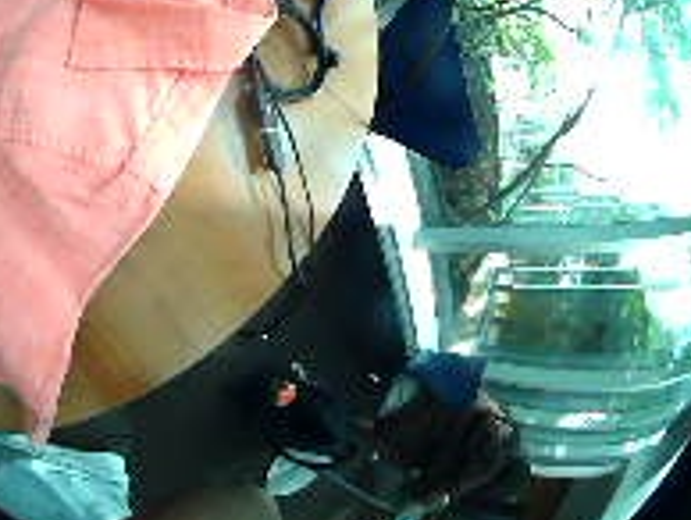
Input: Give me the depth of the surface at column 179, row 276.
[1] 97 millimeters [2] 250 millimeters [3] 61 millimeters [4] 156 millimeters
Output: 4
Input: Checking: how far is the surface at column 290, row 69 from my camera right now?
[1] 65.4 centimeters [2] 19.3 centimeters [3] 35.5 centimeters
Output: 2
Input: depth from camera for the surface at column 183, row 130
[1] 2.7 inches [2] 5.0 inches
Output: 2
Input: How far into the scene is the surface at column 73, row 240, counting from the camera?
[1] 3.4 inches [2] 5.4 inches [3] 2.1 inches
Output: 1
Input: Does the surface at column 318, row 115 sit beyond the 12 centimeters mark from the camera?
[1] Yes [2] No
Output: 1
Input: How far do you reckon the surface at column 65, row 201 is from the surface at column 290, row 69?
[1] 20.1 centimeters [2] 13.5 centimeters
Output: 1
